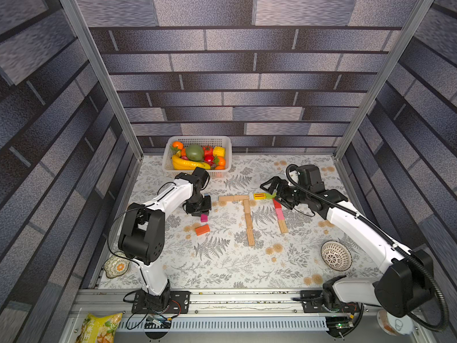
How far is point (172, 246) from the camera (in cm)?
89.0
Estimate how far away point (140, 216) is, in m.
0.532
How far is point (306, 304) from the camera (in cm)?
74.8
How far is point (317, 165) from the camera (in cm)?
118.9
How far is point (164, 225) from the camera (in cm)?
51.3
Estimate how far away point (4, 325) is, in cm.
52.0
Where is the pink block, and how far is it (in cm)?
(280, 215), 97.4 cm
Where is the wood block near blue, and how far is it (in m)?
(246, 203), 1.017 m
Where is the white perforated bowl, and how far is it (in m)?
(335, 254), 0.849 m
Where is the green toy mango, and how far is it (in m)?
(195, 152), 1.103 m
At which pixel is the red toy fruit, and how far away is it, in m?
(209, 151), 1.165 m
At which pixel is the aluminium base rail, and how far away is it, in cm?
(274, 315), 73.4 cm
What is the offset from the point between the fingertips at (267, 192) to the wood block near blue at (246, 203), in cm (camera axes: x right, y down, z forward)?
-6.6, 7.2, 19.9
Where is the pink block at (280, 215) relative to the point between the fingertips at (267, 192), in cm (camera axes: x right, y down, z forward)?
8.7, 12.4, 15.5
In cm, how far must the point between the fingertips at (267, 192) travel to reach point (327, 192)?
25.7
